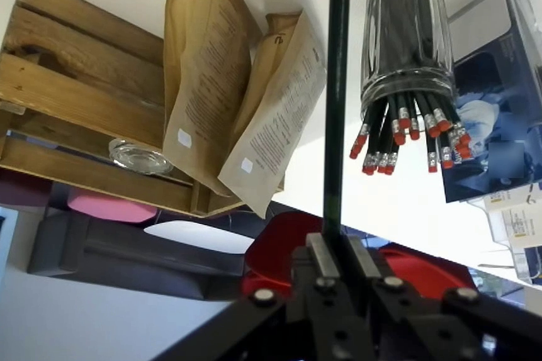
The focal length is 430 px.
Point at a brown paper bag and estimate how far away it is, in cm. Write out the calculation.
Location: (258, 160)
Opposite edges: (240, 198), (315, 35)
Span in the image = √((315 − 240)² + (198 − 35)²) = 179 px
Actual span ≈ 20.2 cm
Depth = focal length × actual span ÷ span in the image = 430 × 20.2 ÷ 179 = 48.5 cm
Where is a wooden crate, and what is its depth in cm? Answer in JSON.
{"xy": [76, 97], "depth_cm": 44.4}
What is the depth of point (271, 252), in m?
2.45
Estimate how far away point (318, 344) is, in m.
0.09
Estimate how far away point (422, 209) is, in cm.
104.2
